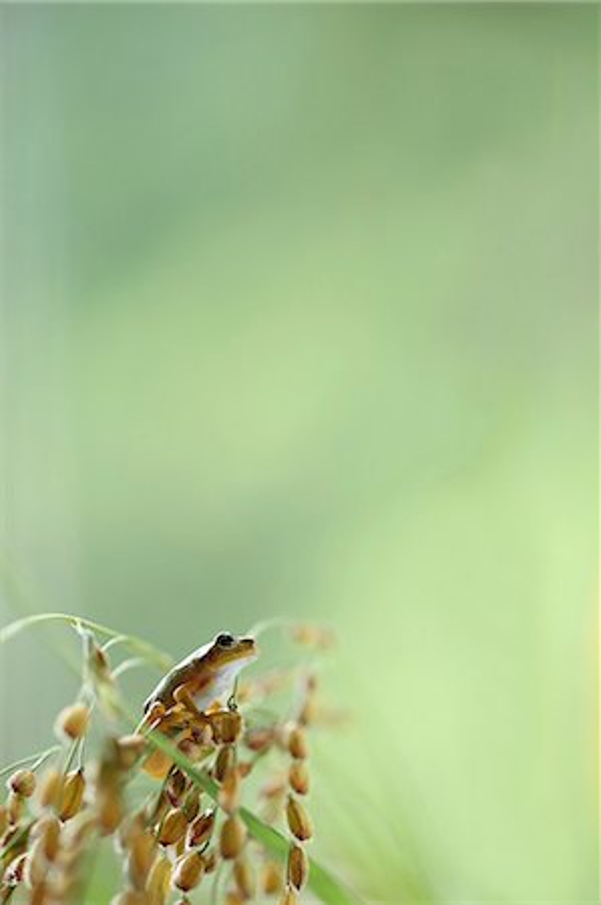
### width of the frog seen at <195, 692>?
0.009 metres

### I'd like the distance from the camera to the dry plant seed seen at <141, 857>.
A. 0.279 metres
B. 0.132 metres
A.

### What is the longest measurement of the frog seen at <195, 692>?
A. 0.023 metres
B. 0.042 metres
A.

